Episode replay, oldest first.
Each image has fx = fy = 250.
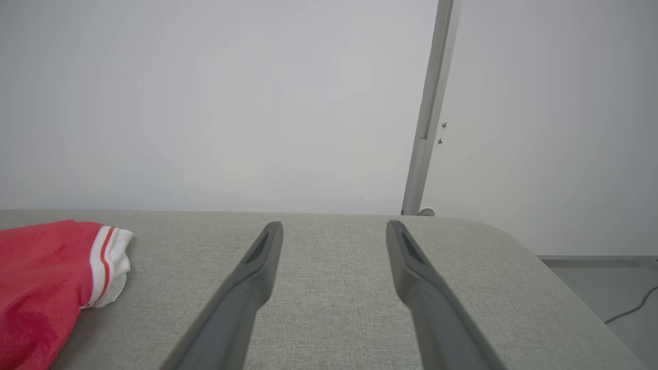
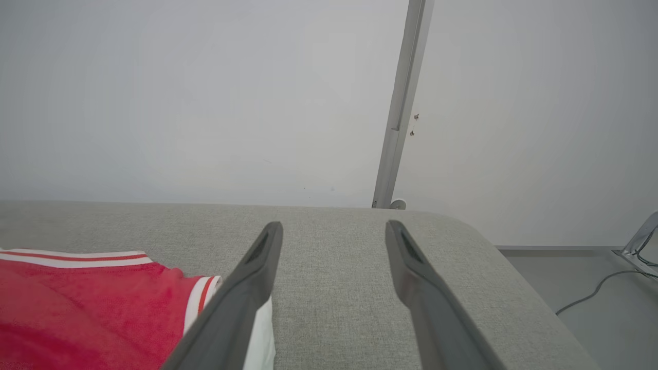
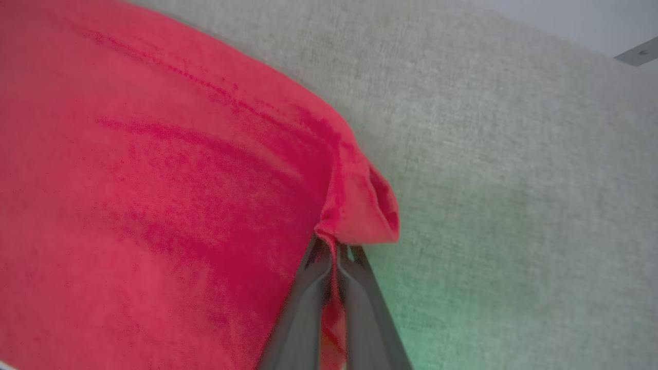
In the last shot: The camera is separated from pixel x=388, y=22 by 5.0 inches.
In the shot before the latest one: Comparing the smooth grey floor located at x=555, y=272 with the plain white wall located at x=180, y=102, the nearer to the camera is the plain white wall.
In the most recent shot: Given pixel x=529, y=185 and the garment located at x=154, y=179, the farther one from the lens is pixel x=529, y=185.
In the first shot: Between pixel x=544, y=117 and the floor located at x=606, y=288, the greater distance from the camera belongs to the floor located at x=606, y=288.
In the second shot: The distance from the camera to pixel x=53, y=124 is 18.3 inches.
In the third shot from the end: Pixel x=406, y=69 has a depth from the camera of 19.4 inches.
